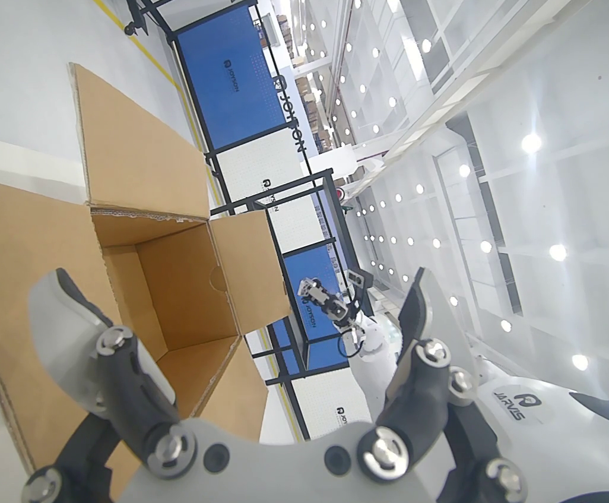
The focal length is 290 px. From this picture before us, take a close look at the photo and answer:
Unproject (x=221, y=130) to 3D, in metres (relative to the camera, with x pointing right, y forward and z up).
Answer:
(-0.973, 3.287, 1.430)

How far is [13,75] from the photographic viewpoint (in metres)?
0.977

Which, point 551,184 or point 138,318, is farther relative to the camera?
point 551,184

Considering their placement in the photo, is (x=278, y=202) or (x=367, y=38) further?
(x=367, y=38)

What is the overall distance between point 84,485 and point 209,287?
1.579 ft

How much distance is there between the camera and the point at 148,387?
0.071 metres

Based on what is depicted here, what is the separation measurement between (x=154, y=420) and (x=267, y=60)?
152.49 inches

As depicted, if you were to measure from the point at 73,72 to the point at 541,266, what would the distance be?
5127 mm

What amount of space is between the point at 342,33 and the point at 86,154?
21.246 feet

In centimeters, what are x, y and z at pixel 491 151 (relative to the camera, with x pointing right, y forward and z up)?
(275.1, 434.5, 146.5)

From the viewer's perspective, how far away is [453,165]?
16.314ft

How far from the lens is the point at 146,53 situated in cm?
243.1

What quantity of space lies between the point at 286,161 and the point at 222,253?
2.903 meters

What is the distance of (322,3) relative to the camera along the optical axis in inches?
197.51

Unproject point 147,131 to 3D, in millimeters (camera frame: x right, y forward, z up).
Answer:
(-188, 324, 144)

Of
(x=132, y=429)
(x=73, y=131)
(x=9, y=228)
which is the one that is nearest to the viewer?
(x=132, y=429)

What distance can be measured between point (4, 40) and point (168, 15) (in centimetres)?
260.4

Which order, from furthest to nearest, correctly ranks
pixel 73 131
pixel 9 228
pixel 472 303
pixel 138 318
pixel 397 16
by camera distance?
pixel 472 303 > pixel 397 16 > pixel 73 131 > pixel 138 318 > pixel 9 228

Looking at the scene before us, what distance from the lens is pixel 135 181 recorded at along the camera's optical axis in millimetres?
289

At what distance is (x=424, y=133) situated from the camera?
17.053 ft

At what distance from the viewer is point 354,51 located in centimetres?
552.2

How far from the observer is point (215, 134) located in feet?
10.811

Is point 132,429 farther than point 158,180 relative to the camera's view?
No
